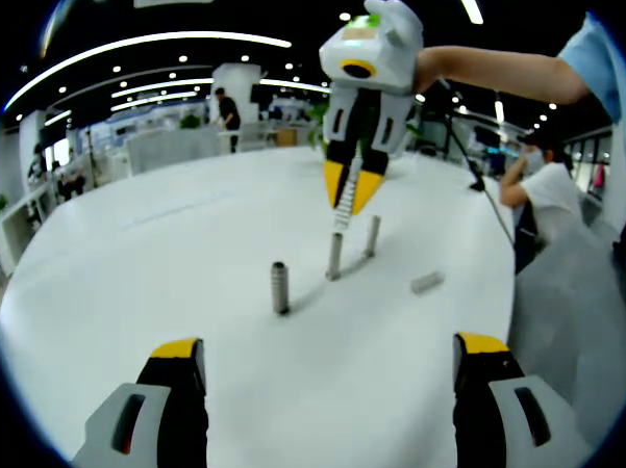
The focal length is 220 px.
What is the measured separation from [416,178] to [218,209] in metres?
0.706

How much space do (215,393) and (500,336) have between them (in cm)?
28.9

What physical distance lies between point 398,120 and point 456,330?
21.8cm

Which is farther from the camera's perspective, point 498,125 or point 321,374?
point 498,125

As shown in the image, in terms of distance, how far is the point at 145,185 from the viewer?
575 millimetres

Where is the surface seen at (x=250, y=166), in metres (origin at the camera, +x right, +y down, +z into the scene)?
(-0.226, -0.240, 0.749)

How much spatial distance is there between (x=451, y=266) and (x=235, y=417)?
0.326 m

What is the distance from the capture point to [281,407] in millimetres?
123

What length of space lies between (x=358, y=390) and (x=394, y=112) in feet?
0.770

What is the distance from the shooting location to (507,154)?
2.991m

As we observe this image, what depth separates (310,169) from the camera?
743 mm

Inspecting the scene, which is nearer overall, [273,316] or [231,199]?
[273,316]

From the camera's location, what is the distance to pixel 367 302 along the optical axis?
0.738ft

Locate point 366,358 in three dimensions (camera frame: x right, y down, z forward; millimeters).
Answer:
(44, 106, 164)

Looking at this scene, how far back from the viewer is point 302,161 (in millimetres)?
856

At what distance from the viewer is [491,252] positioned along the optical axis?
12.75 inches

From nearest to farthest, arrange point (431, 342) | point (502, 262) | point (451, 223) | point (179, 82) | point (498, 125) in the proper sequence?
point (431, 342)
point (502, 262)
point (451, 223)
point (498, 125)
point (179, 82)

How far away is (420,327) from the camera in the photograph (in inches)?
7.53

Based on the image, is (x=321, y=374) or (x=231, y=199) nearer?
(x=321, y=374)

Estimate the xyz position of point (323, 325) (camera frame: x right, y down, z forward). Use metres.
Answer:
(0.009, 0.086, 0.197)

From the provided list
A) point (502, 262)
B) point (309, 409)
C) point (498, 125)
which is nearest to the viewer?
point (309, 409)

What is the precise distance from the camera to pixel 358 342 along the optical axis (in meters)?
0.179

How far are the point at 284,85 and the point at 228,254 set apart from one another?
604.8 centimetres
